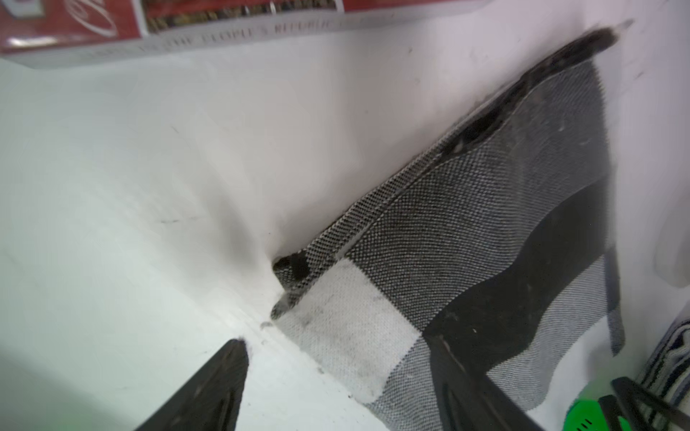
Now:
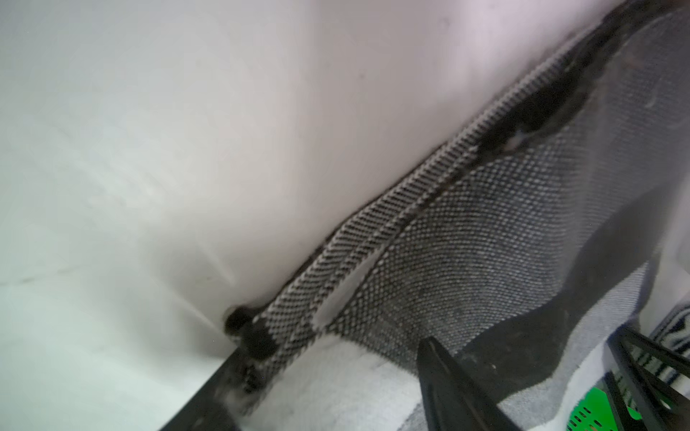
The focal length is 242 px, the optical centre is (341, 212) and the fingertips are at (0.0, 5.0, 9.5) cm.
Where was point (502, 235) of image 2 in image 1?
[462, 211]
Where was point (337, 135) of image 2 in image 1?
[353, 147]
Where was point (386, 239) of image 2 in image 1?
[382, 209]
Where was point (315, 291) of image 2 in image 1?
[336, 242]
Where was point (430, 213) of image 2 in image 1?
[410, 192]
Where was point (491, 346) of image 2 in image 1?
[469, 308]
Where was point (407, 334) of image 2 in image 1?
[400, 281]
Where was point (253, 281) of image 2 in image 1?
[295, 240]
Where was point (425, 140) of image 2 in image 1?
[408, 152]
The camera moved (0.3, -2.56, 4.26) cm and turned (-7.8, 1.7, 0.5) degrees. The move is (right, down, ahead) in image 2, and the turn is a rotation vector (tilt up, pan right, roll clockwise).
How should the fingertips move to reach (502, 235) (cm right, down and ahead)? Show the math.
Same point in image 1: (462, 211)
Lens distortion: small
Without the rotation = (462, 211) rotated by (7.8, -1.7, -0.5) degrees = (454, 177)
Shift in y = 177 - 235 = -58 px
Pixels from centre = 177 - 212 = -35 px
Depth = (focal length * move down - pixels from centre * move ahead) / shift = (242 * (-2.56) - (-35) * 4.26) / (-58) = (-619.52 - (-149.1)) / (-58) = -470.42 / (-58) = 8.1 cm
Right of the camera = (x - centre x) * depth / focal length = (502 - 341) * 8.1 / 242 = 5.4 cm
Down from the camera = (y - centre y) * depth / focal length = (235 - 212) * 8.1 / 242 = 0.8 cm
Offset = (right, down, depth) - fingertips = (5.4, 0.8, 8.1) - (0.0, 5.0, 9.5) = (5.4, -4.2, -1.4) cm
Between the fingers? no
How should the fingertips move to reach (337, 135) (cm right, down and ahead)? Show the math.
Same point in image 1: (353, 147)
Lens distortion: small
Without the rotation = (353, 147) rotated by (7.8, -1.7, -0.5) degrees = (345, 110)
Shift in y = 110 - 135 = -25 px
Pixels from centre = 110 - 212 = -102 px
Depth = (focal length * move down - pixels from centre * move ahead) / shift = (242 * (-2.56) - (-102) * 4.26) / (-25) = (-619.52 - (-434.52)) / (-25) = -185 / (-25) = 7.4 cm
Right of the camera ≈ -0.1 cm
Down from the camera ≈ -2.2 cm
Offset = (right, down, depth) - fingertips = (-0.1, -2.2, 7.4) - (0.0, 5.0, 9.5) = (-0.1, -7.2, -2.1) cm
Between the fingers? no
